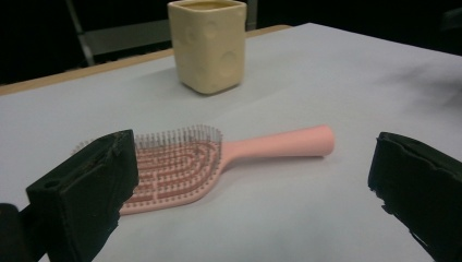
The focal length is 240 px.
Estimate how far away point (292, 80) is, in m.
0.378
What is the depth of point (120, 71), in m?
0.404
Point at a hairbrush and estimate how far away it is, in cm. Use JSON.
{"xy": [185, 156], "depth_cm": 22.0}
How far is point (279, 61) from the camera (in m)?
0.440
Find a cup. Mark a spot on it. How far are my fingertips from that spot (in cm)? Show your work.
Where the fingertips would meet: pixel (251, 146), depth ≈ 11.4 cm
Cup: pixel (207, 21), depth ≈ 27.1 cm
Ahead = object depth − fingertip depth = 27.1 − 11.4 = 15.7 cm
Right of the fingertips ≈ -3.7 cm
Down from the fingertips ≈ -13.4 cm
Straight-line distance = √(ahead² + right² + down²) = √(15.7² + (-3.7)² + (-13.4)²) = 21.0 cm
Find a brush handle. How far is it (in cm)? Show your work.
Location: (308, 142)
Edge pixels: (225, 158), (334, 138)
Span in the image = √((334 − 225)² + (158 − 138)²) = 111 px
Real span ≈ 10.4 cm
Depth = focal length × real span ÷ span in the image = 240 × 10.4 ÷ 111 = 22.5 cm
